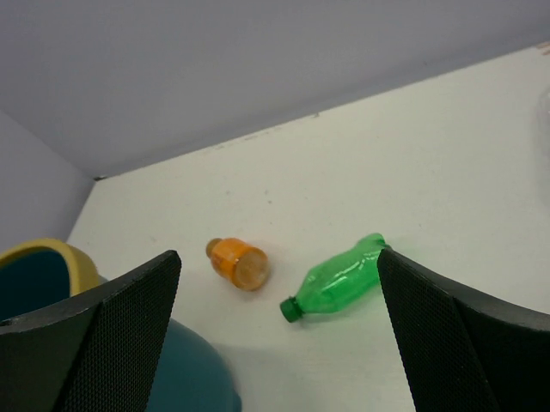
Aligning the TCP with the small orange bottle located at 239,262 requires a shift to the left.
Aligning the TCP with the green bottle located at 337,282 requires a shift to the right.
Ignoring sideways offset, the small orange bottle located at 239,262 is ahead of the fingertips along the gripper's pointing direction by 6.5 inches.
